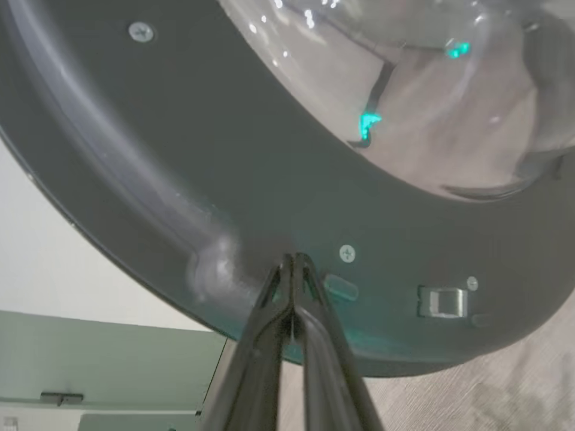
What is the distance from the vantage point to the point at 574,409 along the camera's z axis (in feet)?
1.288

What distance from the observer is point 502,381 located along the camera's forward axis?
1.637 ft

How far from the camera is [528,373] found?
1.528 ft

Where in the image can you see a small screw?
(348, 253)

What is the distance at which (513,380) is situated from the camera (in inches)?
19.01

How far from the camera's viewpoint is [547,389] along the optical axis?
1.424 feet

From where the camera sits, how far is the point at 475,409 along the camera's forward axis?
525 mm

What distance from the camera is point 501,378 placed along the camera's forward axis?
1.649 ft

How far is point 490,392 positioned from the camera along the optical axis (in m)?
0.510
